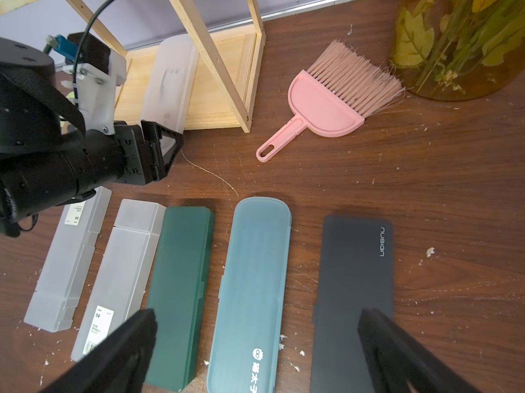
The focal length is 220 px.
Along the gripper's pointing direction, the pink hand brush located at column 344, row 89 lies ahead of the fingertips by 280 millimeters.
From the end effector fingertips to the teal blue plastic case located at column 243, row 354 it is 180 millimeters.
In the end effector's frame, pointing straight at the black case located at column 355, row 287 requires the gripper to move down.
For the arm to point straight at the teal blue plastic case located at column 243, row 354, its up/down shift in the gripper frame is 161 millimeters down.
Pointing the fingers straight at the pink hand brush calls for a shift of 135 millimeters right and 76 millimeters up.
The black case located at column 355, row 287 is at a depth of 221 millimeters.
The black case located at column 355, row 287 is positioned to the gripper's right.
